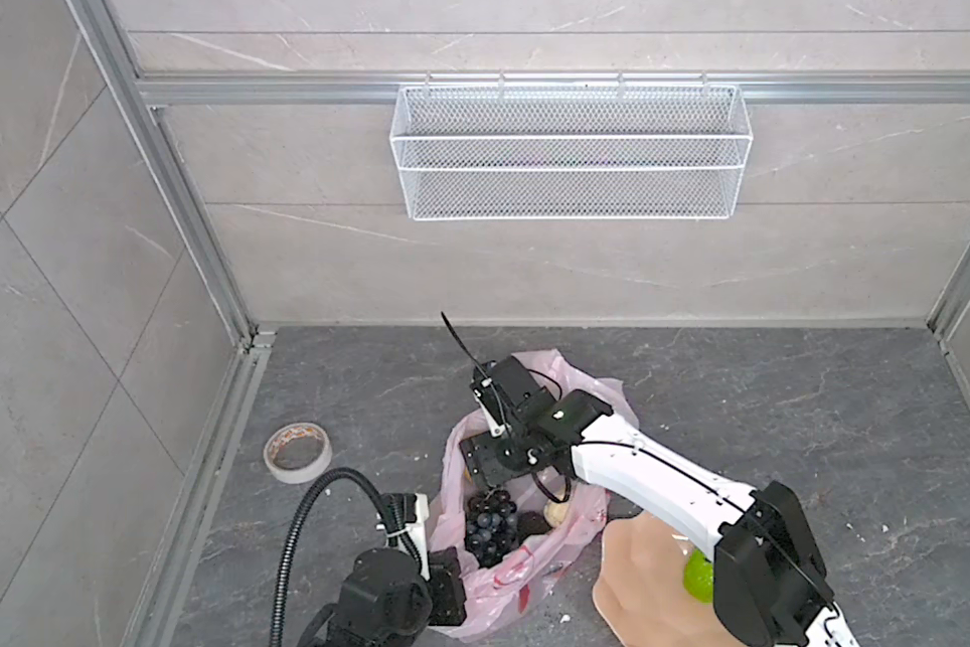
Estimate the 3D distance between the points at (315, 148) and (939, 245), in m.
0.95
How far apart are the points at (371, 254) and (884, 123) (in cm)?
76.3
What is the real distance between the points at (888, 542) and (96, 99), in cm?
115.1
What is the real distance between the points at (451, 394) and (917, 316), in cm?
80.4
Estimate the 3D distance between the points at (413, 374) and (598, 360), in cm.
29.7
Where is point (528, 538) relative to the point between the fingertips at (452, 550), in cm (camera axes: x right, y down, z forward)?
9.0, -1.6, -1.1
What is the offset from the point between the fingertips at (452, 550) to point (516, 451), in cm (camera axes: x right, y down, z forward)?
7.7, -11.9, -3.2
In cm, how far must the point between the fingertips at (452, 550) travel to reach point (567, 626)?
17.6
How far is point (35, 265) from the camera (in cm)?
78.3
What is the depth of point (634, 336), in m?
1.22
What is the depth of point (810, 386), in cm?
115.4
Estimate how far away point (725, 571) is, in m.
0.61
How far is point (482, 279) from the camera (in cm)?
118.9
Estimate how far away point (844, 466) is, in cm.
106.1
